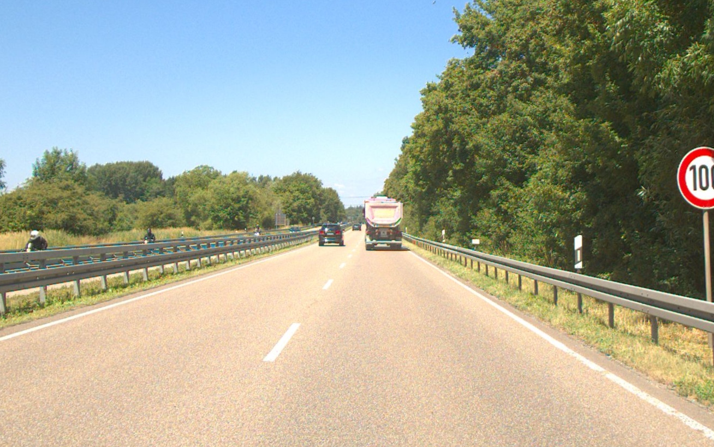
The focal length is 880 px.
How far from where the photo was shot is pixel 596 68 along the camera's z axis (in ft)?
58.2

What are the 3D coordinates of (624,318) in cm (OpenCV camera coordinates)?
(423, 144, 1383)

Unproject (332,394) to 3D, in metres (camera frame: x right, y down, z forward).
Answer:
(-0.22, 1.48, 8.01)

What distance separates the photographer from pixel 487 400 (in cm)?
777

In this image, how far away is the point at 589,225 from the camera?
67.0 feet

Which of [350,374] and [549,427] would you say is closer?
[549,427]

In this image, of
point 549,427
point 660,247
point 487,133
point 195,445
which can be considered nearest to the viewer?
point 195,445

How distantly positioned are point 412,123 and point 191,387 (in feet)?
225

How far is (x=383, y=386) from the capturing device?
8.55m

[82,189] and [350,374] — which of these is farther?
[82,189]

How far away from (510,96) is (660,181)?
2402 cm

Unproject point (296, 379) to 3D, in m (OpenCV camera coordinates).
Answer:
(-0.61, 1.49, 8.88)

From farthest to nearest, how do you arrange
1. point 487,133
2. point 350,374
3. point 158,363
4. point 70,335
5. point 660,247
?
point 487,133
point 660,247
point 70,335
point 158,363
point 350,374

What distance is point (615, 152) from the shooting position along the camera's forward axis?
697 inches

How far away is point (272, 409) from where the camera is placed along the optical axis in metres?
7.35

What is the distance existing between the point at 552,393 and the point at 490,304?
9772 mm

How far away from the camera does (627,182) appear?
18.0m

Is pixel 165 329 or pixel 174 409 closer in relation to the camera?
pixel 174 409

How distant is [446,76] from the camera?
51017 mm

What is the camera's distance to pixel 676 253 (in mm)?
15119

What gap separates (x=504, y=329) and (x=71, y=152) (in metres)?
72.0

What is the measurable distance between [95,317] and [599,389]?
902 cm

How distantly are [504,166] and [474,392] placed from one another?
3004cm
